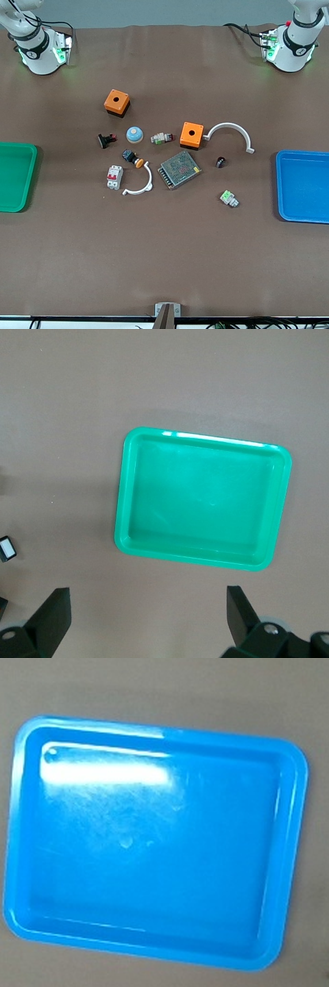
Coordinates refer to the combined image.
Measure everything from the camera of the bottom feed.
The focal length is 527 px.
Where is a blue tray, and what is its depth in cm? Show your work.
Position in the image: (153, 948)
Endpoints: (8, 824), (296, 859)
Apparent size = sqrt((296 - 8)^2 + (859 - 824)^2) = 290 px
True size ≈ 33.5 cm
Depth = focal length * true size / apparent size = 527 * 33.5 / 290 = 60.9 cm
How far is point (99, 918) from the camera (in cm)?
65.0
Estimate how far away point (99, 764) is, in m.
0.622
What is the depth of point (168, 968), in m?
0.652
